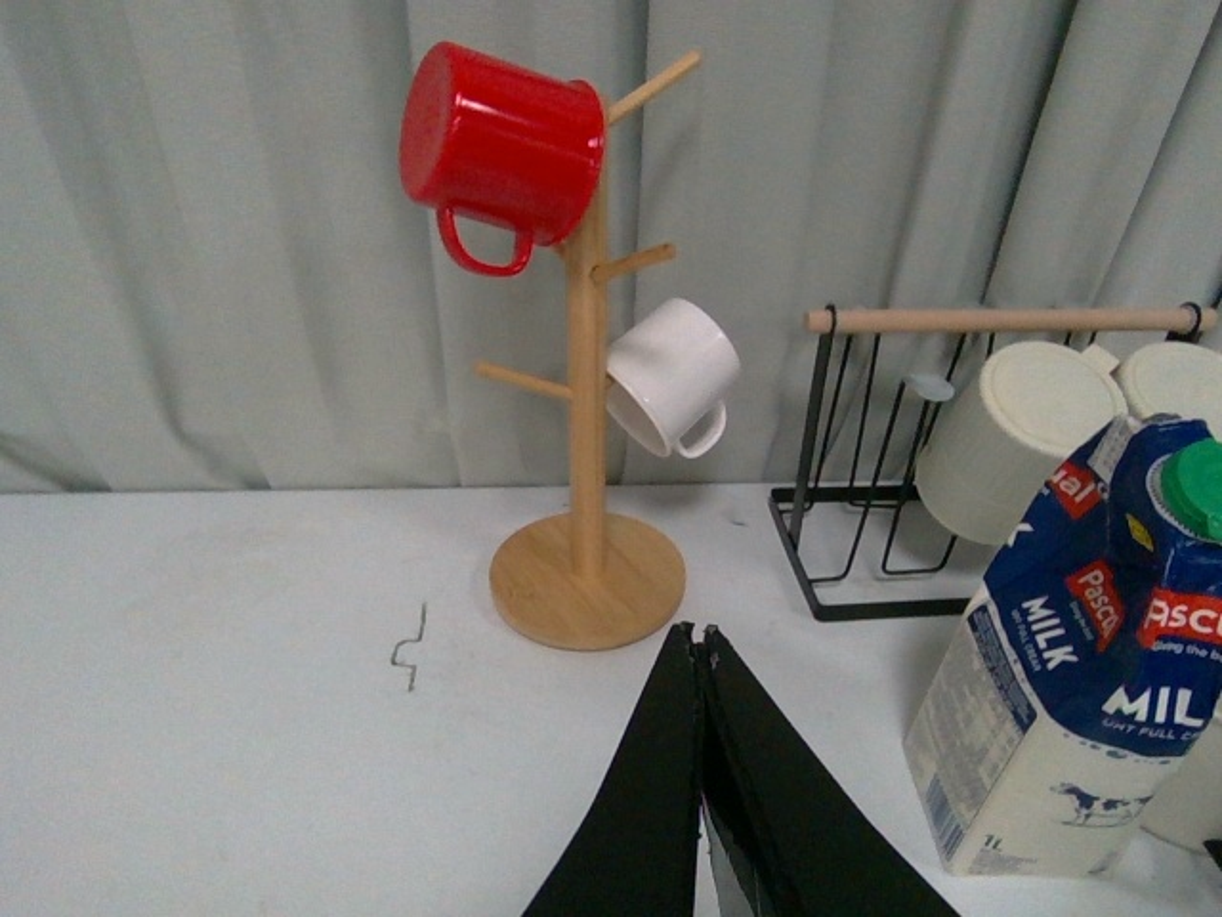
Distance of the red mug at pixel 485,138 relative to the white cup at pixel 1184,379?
0.383 meters.
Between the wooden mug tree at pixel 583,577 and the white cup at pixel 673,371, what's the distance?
0.148 meters.
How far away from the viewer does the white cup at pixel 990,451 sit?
0.397 meters.
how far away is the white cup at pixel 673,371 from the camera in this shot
0.422 meters.
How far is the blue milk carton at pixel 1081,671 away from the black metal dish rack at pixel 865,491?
0.313 meters.
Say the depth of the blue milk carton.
0.273 meters.
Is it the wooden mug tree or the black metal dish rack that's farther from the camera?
The black metal dish rack.
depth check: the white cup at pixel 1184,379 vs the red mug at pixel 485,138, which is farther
The white cup.
